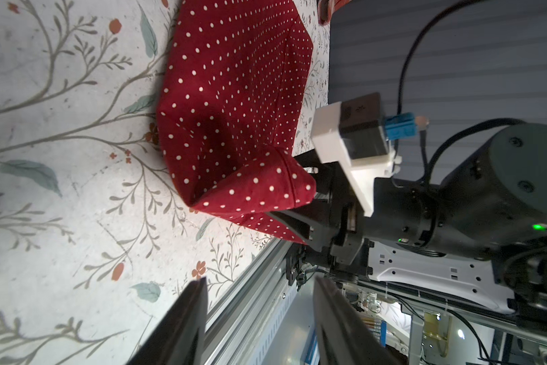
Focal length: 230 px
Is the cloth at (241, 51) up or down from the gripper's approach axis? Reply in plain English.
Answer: Move the gripper up.
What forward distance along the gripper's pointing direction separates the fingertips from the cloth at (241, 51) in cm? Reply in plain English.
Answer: Close to 20.8 cm.
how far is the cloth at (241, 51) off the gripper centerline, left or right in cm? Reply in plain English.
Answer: Approximately 1.7 cm left.
